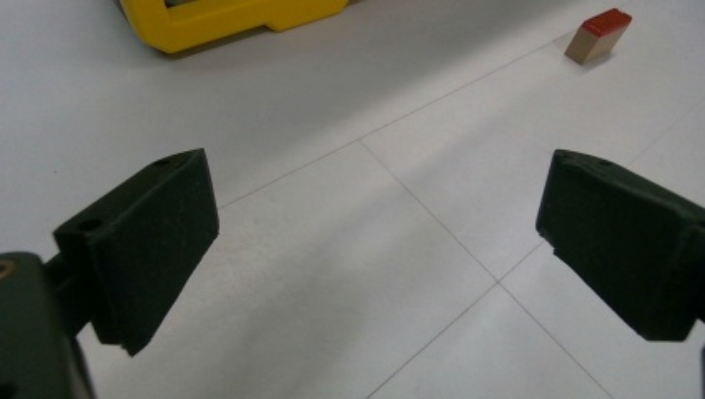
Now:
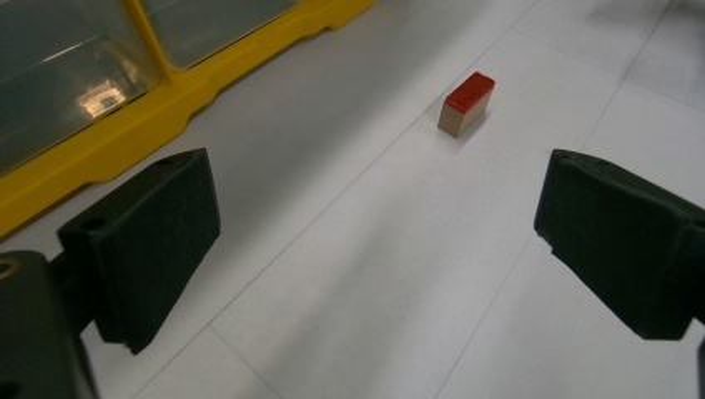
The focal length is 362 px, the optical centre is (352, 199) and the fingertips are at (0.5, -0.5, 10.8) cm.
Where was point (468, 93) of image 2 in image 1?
[606, 21]
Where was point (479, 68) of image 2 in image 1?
[617, 7]
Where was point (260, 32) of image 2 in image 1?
out of view
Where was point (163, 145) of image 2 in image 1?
[322, 18]
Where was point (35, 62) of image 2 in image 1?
out of view
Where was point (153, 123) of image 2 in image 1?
out of view
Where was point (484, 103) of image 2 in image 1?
[615, 40]
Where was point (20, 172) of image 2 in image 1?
out of view
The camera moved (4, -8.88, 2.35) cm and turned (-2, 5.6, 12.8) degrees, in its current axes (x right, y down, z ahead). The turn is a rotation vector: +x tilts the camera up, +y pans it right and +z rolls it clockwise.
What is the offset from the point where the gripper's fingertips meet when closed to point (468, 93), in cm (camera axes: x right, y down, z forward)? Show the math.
Match in image 1: (606, 21)
Lens distortion: small
Without the rotation = (606, 21) rotated by (2, -5.6, -12.8) degrees = (517, -31)
Parallax in y = -31 - 93 = -124 px
Pixels from centre = -31 - 199 = -230 px
Depth = (focal length × move down - pixels from centre × move ahead) / parallax = (362 × (-8.88) - (-230) × 2.35) / (-124) = (-3214.56 - (-540.5)) / (-124) = -2674.06 / (-124) = 21.6 cm
Right of the camera = (x - centre x) × depth / focal length = (468 - 352) × 21.6 / 362 = 6.9 cm
Down from the camera = (y - centre y) × depth / focal length = (93 - 199) × 21.6 / 362 = -6.3 cm
From the fingertips = (right, down, depth) - fingertips = (6.9, -6.3, 21.6) - (0.5, -0.5, 10.8) = (6.4, -5.8, 10.8) cm
Would closing now pinch that exact spot? no
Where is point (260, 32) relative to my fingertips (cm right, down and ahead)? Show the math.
Match in image 1: out of view, so can't triangulate
Depth by eye ≈ 23.5 cm
Right of the camera ≈ -6.0 cm
Down from the camera ≈ -11.0 cm
From the fingertips = (right, down, depth) - fingertips = (-6.0, -11.0, 23.5) - (0.5, -0.5, 10.8) = (-6.5, -10.5, 12.7) cm
Would closing now pinch that exact spot? no
